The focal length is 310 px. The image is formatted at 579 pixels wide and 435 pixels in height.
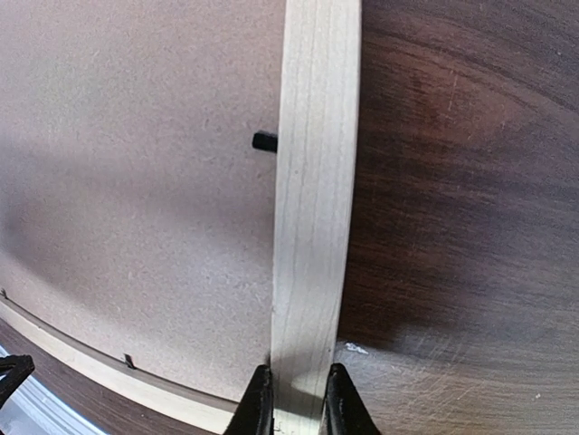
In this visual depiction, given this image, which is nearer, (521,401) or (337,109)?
(337,109)

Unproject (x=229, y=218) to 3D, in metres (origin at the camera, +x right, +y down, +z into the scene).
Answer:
(-0.019, 0.001, 0.090)

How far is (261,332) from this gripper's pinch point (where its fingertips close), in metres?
0.021

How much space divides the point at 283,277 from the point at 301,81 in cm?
4.6

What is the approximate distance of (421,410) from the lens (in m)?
0.111

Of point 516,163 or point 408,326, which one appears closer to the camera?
point 516,163

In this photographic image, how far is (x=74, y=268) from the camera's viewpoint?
114 millimetres

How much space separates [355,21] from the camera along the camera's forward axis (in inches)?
2.37

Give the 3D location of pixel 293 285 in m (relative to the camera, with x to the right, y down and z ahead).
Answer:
(0.000, 0.017, 0.073)

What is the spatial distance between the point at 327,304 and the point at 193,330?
57 mm

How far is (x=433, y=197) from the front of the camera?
0.092m

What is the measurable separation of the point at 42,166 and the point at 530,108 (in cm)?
20.1

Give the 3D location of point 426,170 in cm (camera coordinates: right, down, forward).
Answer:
(4.2, -1.4, 9.1)

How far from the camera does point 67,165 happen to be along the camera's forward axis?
0.341 ft

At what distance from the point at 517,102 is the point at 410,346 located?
9.7cm

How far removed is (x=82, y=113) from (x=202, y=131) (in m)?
0.059

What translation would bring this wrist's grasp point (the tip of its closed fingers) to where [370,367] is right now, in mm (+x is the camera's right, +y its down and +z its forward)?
(29, 6, 19)

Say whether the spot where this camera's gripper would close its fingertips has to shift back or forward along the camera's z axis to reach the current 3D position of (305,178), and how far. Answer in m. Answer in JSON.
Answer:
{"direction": "back", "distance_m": 0.024}

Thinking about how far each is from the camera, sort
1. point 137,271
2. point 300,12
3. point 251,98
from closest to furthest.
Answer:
point 300,12, point 251,98, point 137,271

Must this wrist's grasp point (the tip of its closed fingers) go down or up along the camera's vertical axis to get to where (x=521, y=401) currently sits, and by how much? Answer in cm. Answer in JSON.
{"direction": "down", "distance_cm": 3.5}

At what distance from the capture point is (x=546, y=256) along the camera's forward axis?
0.087 m

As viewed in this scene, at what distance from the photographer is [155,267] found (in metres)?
0.101

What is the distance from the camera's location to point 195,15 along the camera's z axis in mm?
81

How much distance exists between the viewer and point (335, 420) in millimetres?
67

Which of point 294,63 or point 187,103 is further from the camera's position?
point 187,103

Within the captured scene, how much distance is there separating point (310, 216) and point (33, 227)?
0.149 metres

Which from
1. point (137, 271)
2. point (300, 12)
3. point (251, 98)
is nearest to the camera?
point (300, 12)
